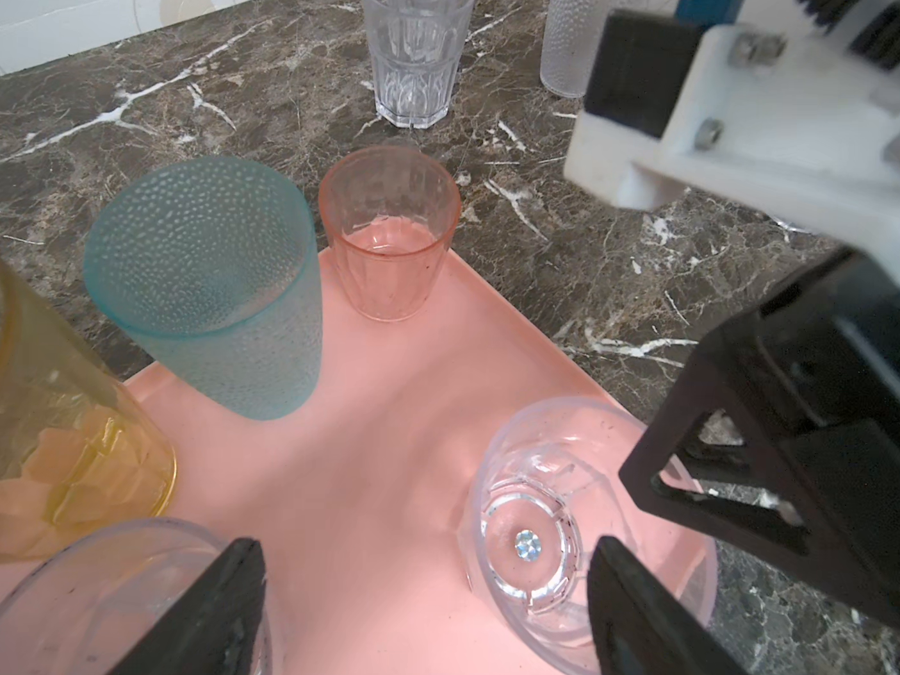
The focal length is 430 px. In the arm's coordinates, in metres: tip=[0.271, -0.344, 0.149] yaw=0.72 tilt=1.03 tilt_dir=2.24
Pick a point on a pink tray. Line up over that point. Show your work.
Pink tray: pixel (344, 483)
Spot straight below the gripper: (392, 593)
Gap right in the picture ≈ -0.027 m
Gap up in the picture ≈ 0.048 m
Picture right, in the arm's axes = (cos(yaw), sin(yaw)) = (cos(0.72), sin(0.72)) = (0.752, 0.659)
Picture up, in the arm's axes = (-sin(yaw), cos(yaw)) = (-0.659, 0.752)
Move = gap right * picture right + gap up * picture up = -0.027 * (0.752, 0.659) + 0.048 * (-0.659, 0.752) = (-0.052, 0.018) m
New position = tip + move = (0.271, -0.344) + (-0.052, 0.018) = (0.219, -0.326) m
Distance to move = sqrt((-0.052)^2 + 0.018^2) = 0.055 m
Lined up to begin with (within 0.02 m)? 0.055 >= 0.02, so no
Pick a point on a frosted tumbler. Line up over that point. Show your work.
Frosted tumbler: pixel (220, 331)
Spot straight below the gripper: (392, 593)
Gap right in the picture ≈ -0.063 m
Gap up in the picture ≈ 0.066 m
Picture right, in the arm's axes = (cos(yaw), sin(yaw)) = (cos(0.72), sin(0.72)) = (0.752, 0.659)
Picture up, in the arm's axes = (-sin(yaw), cos(yaw)) = (-0.659, 0.752)
Move = gap right * picture right + gap up * picture up = -0.063 * (0.752, 0.659) + 0.066 * (-0.659, 0.752) = (-0.091, 0.008) m
New position = tip + move = (0.271, -0.344) + (-0.091, 0.008) = (0.180, -0.336) m
Distance to move = sqrt((-0.091)^2 + 0.008^2) = 0.091 m
Lined up to begin with (within 0.02 m)? 0.091 >= 0.02, so no
